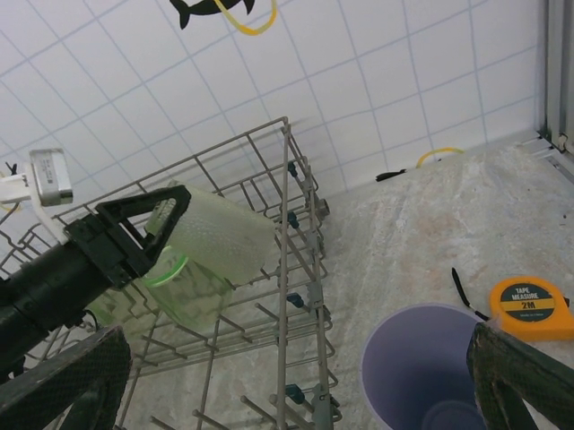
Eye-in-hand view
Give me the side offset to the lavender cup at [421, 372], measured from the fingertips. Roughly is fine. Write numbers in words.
Ninety-nine millimetres to the right

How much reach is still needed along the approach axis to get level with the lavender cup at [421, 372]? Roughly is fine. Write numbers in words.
One hundred twenty-one millimetres

